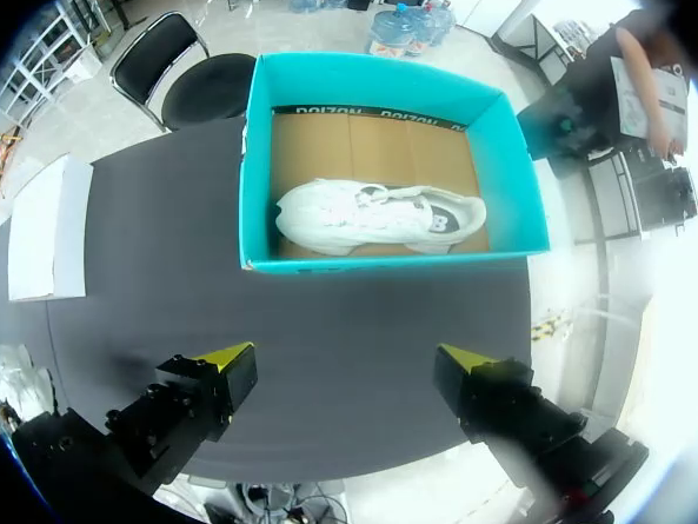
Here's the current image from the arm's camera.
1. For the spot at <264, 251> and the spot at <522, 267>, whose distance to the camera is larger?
the spot at <522, 267>
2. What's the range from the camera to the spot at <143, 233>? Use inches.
approx. 13.0 inches
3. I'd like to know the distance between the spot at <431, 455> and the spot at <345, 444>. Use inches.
approx. 7.9 inches
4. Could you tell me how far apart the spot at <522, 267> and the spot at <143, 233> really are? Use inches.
approx. 29.7 inches
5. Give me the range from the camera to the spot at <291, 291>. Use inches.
approx. 14.5 inches
